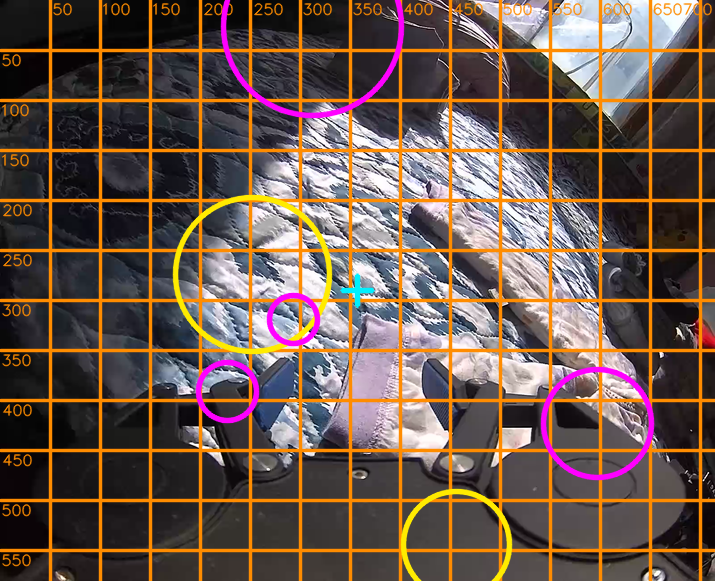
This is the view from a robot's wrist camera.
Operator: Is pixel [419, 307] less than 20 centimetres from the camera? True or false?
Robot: False.
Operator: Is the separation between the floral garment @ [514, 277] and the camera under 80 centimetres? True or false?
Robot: True.
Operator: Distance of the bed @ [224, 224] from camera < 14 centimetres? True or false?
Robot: False.
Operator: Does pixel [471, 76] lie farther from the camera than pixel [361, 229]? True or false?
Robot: True.
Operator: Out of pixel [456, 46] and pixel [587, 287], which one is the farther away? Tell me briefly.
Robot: Pixel [456, 46] sits farther back.
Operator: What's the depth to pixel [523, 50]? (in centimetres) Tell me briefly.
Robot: About 118 centimetres from the camera.
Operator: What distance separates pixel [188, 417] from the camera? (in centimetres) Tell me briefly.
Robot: 8 centimetres from the camera.
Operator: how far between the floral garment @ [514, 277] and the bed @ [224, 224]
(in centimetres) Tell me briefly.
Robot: I'd say 28 centimetres.
